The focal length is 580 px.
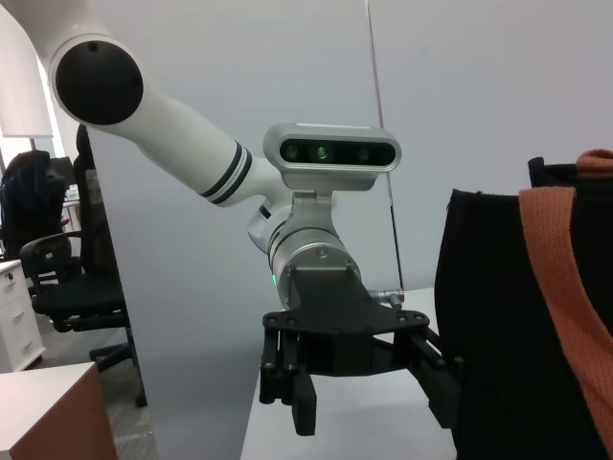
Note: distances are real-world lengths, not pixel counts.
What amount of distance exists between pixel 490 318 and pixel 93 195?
9.050 feet

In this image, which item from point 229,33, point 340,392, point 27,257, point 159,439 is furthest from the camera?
point 27,257

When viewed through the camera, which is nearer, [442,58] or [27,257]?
[442,58]

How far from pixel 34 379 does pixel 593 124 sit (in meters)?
1.182

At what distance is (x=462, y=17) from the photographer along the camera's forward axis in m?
0.755

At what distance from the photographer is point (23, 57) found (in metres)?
4.842

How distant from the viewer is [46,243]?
3.077 meters

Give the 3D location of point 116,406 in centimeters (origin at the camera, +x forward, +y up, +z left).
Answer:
(237.8, -71.2, 79.9)

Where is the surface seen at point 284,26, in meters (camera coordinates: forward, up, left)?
(0.756, 0.266, 0.036)

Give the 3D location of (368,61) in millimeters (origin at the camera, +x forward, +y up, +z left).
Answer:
(766, 224, -73)

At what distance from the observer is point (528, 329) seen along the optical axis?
0.279m

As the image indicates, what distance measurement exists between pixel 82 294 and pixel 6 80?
2.968 meters

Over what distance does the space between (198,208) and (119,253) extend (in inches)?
5.21

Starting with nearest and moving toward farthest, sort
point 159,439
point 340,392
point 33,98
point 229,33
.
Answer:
point 340,392 < point 229,33 < point 159,439 < point 33,98

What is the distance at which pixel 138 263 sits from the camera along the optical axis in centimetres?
81.7

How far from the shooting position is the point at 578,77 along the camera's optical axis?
76.9 centimetres

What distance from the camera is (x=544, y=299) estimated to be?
0.274 meters

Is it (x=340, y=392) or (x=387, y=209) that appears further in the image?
(x=387, y=209)

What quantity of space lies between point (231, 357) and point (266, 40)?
1.456ft

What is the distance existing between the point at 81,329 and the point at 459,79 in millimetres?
2101

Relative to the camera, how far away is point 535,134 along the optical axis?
783 millimetres

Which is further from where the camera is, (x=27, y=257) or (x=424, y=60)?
(x=27, y=257)

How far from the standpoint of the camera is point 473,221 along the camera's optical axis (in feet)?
0.949
